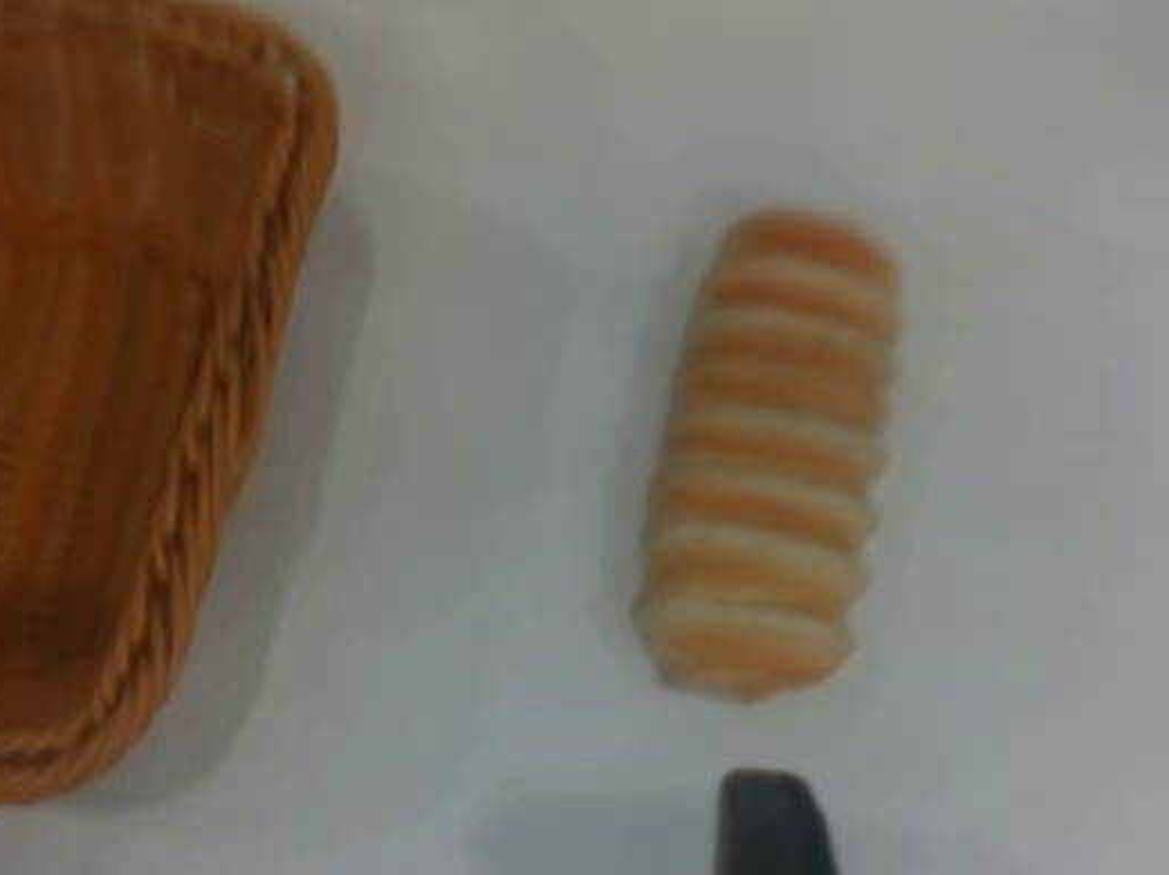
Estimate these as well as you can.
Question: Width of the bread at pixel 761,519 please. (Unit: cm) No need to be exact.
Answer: approximately 6 cm

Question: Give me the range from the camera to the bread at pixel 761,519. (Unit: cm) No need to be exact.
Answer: approximately 37 cm

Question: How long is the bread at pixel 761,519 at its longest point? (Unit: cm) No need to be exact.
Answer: approximately 14 cm

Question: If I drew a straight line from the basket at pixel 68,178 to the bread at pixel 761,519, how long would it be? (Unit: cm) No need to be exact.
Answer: approximately 22 cm

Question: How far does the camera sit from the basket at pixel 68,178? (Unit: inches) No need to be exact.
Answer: approximately 15 in

